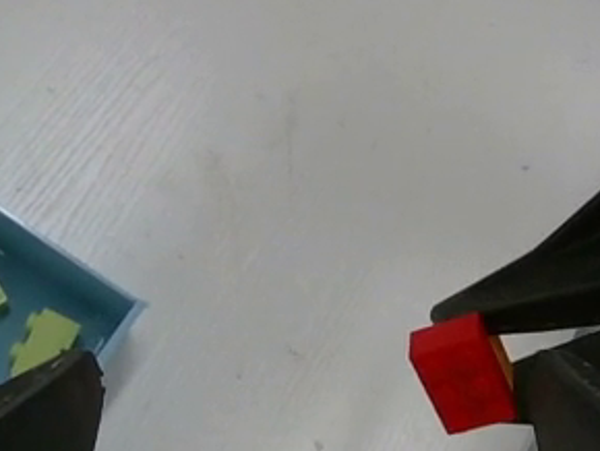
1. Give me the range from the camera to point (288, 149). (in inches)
19.4 inches
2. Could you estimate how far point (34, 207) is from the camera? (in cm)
43.8 centimeters
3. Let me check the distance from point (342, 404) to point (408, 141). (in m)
0.173 meters
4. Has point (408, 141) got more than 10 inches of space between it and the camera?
yes
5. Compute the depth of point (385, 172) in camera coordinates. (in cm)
50.9 centimeters
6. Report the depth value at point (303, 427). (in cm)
45.0 centimeters
